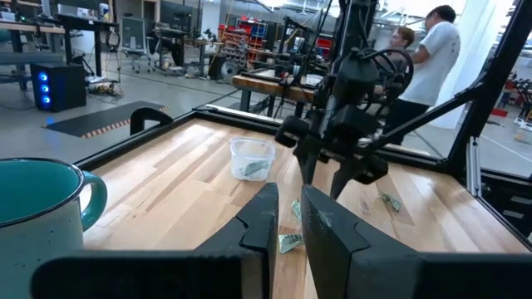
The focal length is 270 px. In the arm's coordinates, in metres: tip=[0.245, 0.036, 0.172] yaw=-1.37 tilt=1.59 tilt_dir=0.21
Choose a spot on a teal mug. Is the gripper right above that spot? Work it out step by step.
Teal mug: pixel (45, 223)
Spot straight below the gripper: below the image
Gap right in the image ≈ -0.175 m
Gap up in the image ≈ 0.083 m
Image right, in the arm's axes = (cos(yaw), sin(yaw)) = (cos(-1.37), sin(-1.37)) = (0.199, -0.980)
Image up, in the arm's axes = (-sin(yaw), cos(yaw)) = (0.980, 0.199)
Move = gap right × image right + gap up × image up = -0.175 × (0.199, -0.980) + 0.083 × (0.980, 0.199) = (0.047, 0.188) m
Goal = tip + move = (0.245, 0.036) + (0.047, 0.188) = (0.292, 0.224) m
Distance to move = √(0.047² + 0.188²) = 0.194 m
Lined up (within 0.02 m)? 0.194 ≥ 0.02, so no
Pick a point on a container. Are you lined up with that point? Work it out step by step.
Container: pixel (248, 160)
Spot straight below the gripper: below the image
Gap right in the image ≈ -0.031 m
Gap up in the image ≈ 0.356 m
Image right, in the arm's axes = (cos(yaw), sin(yaw)) = (cos(-1.37), sin(-1.37)) = (0.199, -0.980)
Image up, in the arm's axes = (-sin(yaw), cos(yaw)) = (0.980, 0.199)
Move = gap right × image right + gap up × image up = -0.031 × (0.199, -0.980) + 0.356 × (0.980, 0.199) = (0.343, 0.101) m
Goal = tip + move = (0.245, 0.036) + (0.343, 0.101) = (0.588, 0.137) m
Distance to move = √(0.343² + 0.101²) = 0.358 m
Lined up (within 0.02 m)? 0.358 ≥ 0.02, so no
